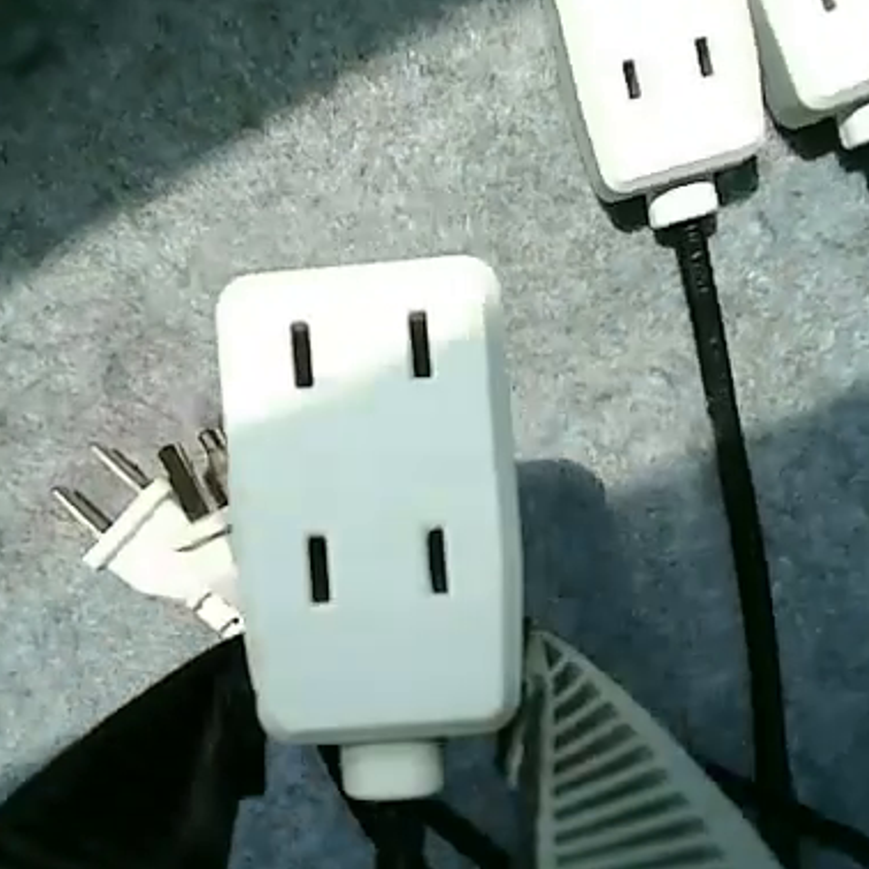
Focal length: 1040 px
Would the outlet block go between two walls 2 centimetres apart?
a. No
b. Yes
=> a. No
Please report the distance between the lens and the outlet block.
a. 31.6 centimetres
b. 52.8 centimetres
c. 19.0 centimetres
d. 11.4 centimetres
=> d. 11.4 centimetres
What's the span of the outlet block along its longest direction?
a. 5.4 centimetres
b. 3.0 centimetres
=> a. 5.4 centimetres
